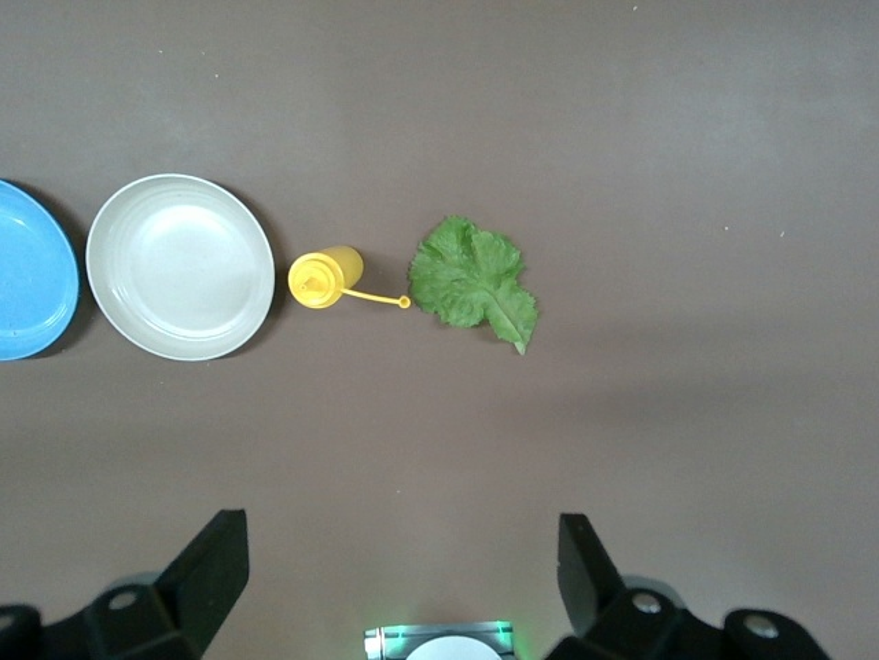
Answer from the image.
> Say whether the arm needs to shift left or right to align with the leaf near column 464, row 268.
right
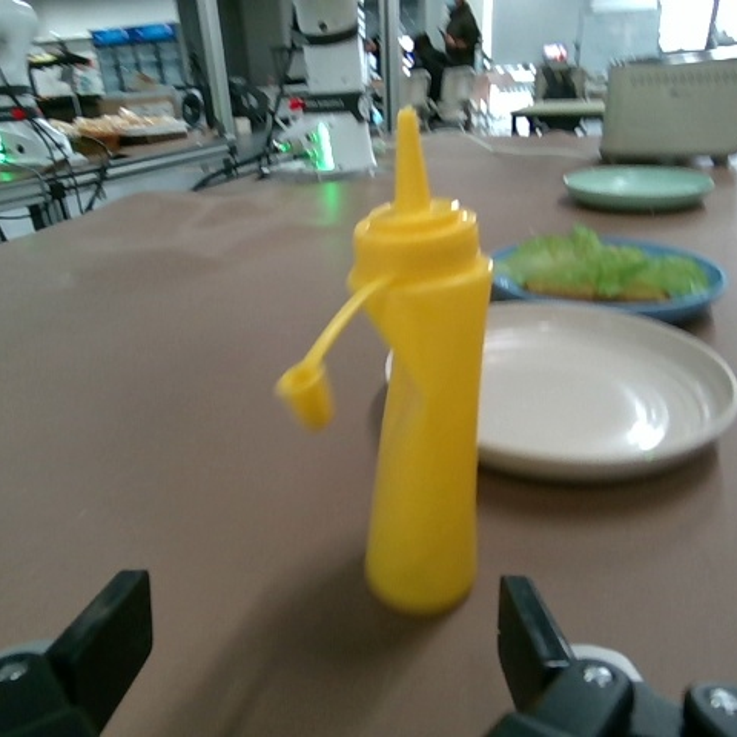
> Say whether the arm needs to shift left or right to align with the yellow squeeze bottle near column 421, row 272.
right
